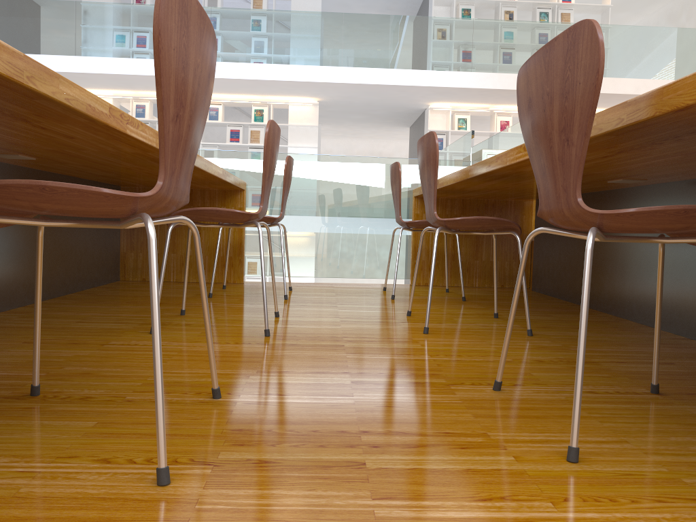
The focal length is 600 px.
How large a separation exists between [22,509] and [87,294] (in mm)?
2290

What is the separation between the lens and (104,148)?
171 cm

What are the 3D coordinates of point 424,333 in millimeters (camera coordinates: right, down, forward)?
(259, 246, 2045)

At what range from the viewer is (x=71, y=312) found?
7.54ft

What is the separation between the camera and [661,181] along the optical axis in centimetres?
225

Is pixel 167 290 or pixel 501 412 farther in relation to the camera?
pixel 167 290

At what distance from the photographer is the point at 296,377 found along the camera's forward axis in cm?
141

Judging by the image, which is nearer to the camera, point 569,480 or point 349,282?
point 569,480

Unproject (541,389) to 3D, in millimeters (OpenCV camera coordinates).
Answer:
(437, 291, 1361)

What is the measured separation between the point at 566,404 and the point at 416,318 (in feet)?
3.83

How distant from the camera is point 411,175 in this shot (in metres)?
3.82

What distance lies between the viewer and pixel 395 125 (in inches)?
455

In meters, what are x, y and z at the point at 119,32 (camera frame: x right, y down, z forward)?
(-3.12, -3.12, 8.23)

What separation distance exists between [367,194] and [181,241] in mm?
1171

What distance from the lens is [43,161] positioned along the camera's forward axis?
2.15 meters

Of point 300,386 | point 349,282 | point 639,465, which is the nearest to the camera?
point 639,465

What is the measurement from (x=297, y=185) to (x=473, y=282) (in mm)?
1263

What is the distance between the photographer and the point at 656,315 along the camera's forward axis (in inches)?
51.9

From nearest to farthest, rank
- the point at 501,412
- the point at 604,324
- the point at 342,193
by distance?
the point at 501,412, the point at 604,324, the point at 342,193

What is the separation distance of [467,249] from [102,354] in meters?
2.64

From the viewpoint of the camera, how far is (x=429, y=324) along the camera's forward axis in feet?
7.39

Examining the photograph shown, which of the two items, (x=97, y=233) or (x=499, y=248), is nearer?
(x=97, y=233)

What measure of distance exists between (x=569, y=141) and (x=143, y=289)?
8.41 feet
